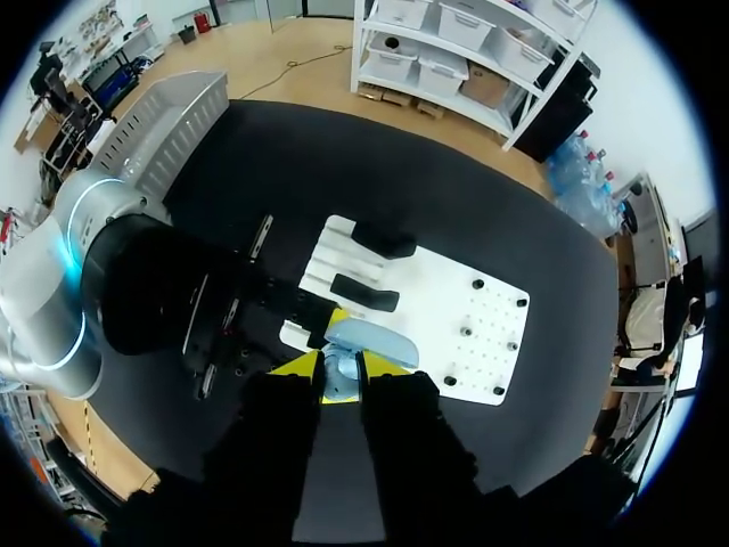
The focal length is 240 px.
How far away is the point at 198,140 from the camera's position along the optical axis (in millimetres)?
306

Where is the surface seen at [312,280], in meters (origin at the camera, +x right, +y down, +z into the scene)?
(-0.040, 0.016, 0.258)

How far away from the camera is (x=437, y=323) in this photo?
0.836 feet

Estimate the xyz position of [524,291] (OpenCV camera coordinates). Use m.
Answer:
(0.247, 0.036, 0.276)

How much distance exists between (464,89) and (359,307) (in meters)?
1.663

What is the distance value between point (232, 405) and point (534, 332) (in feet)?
1.343

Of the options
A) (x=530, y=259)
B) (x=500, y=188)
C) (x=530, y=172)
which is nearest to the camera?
(x=530, y=259)

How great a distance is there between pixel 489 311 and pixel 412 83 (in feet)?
5.043

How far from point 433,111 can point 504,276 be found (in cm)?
145.7

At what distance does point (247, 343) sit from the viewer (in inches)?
5.13

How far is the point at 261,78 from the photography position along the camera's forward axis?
137.8cm

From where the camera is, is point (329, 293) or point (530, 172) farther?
point (530, 172)

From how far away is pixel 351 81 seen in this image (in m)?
1.253

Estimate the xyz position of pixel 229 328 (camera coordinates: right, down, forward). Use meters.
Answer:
(-0.072, 0.038, 0.129)

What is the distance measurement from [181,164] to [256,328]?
289 mm

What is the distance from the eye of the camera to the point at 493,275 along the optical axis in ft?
0.914

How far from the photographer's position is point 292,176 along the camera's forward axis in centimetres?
29.7

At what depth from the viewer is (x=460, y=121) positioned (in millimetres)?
1328

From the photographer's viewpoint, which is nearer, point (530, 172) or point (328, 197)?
point (328, 197)

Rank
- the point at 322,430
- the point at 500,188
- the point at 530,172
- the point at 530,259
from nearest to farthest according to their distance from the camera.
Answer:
the point at 322,430 → the point at 530,259 → the point at 500,188 → the point at 530,172

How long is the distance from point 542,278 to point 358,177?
0.316 meters

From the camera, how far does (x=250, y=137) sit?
1.025ft

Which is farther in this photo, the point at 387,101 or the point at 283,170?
the point at 387,101
